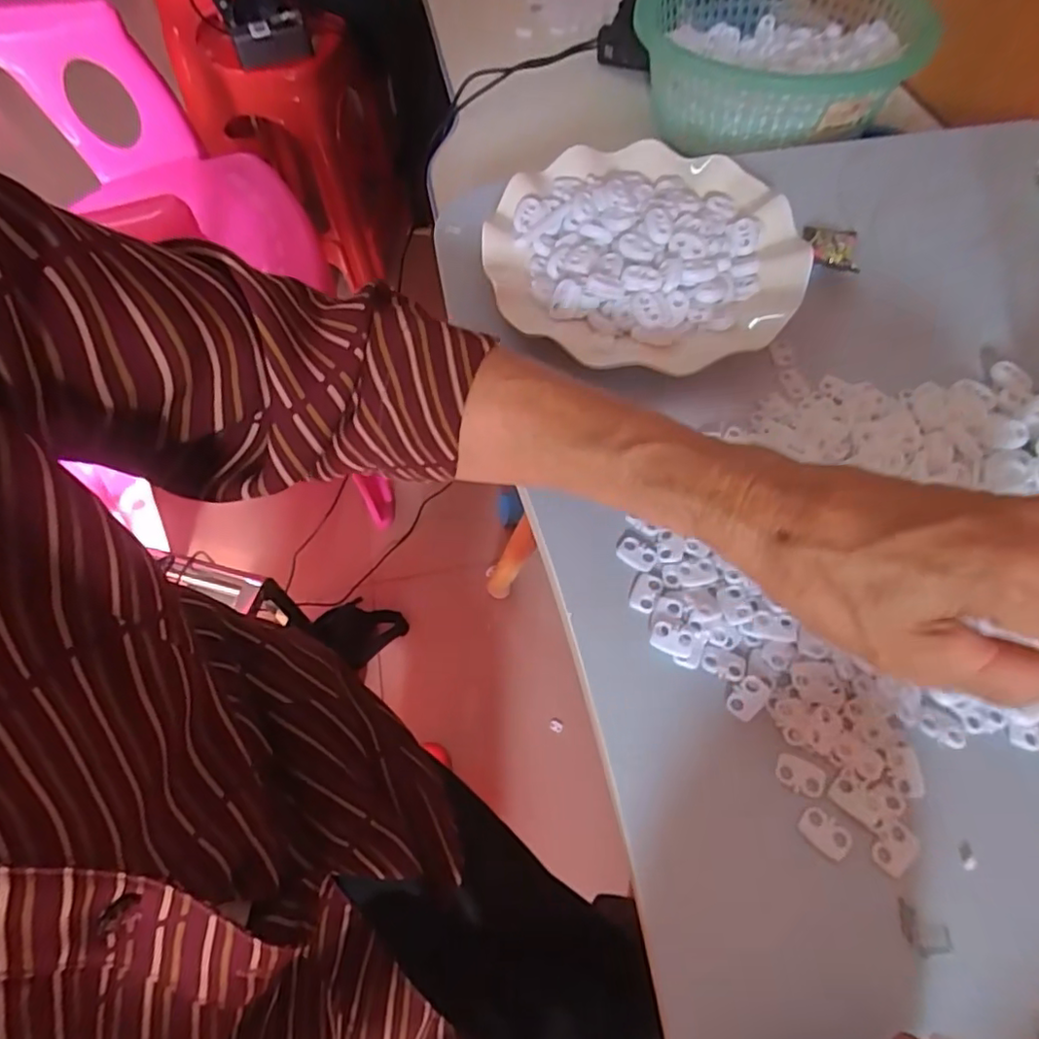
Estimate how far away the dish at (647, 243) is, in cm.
35.6
